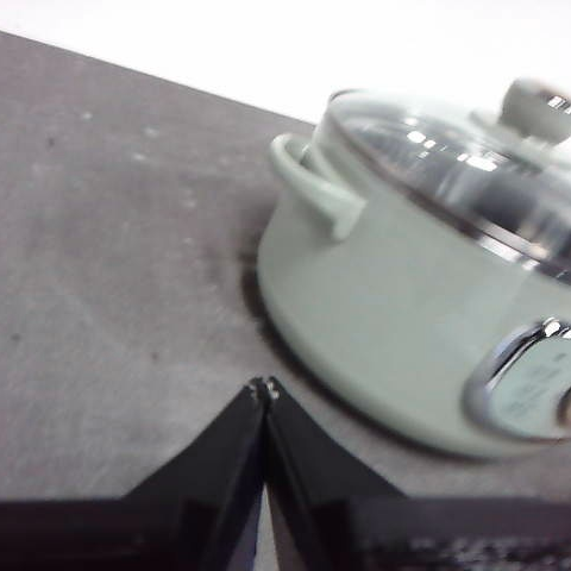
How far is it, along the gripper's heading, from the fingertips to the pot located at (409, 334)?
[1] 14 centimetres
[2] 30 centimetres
1
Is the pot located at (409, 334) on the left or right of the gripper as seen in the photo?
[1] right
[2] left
1
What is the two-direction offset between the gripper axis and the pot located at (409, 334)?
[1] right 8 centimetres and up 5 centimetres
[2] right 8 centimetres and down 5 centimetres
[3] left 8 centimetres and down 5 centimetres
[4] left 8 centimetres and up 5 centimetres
2
